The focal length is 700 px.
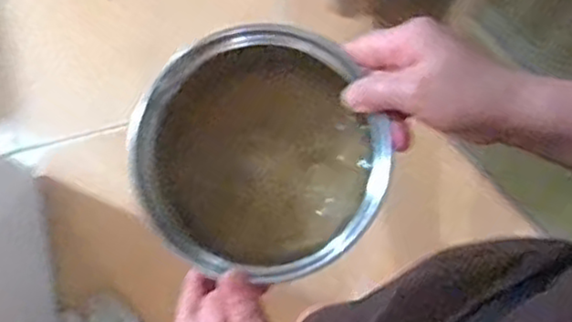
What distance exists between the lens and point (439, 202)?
133.7 centimetres

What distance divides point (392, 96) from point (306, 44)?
0.078m

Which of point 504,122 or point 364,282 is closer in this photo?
point 504,122

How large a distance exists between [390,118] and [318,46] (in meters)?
0.069

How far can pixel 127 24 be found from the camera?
1.634 metres

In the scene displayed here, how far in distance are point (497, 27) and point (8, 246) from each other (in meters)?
0.933

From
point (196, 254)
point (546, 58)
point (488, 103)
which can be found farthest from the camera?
point (546, 58)

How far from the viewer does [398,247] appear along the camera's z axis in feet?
4.451

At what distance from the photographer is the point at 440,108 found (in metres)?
0.410

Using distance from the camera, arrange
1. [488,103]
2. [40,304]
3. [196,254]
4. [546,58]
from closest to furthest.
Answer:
[488,103]
[196,254]
[546,58]
[40,304]

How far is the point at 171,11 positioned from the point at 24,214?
584 mm

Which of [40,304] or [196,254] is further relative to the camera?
[40,304]

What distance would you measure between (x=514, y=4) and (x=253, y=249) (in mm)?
595

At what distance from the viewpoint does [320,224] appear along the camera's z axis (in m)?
0.502

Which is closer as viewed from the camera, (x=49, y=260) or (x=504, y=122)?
(x=504, y=122)

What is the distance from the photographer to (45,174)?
1.415 m

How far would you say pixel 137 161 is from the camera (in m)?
0.457

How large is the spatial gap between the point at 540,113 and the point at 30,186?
117.7 cm

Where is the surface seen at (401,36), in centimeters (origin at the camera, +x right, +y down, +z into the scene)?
(7.1, -7.6, 42.6)

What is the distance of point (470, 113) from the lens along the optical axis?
408mm

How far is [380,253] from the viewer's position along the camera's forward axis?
4.458ft

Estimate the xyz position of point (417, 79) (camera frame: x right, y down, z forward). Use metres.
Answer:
(0.077, -0.048, 0.408)

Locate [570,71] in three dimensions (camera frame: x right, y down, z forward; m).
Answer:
(0.395, -0.124, 0.953)
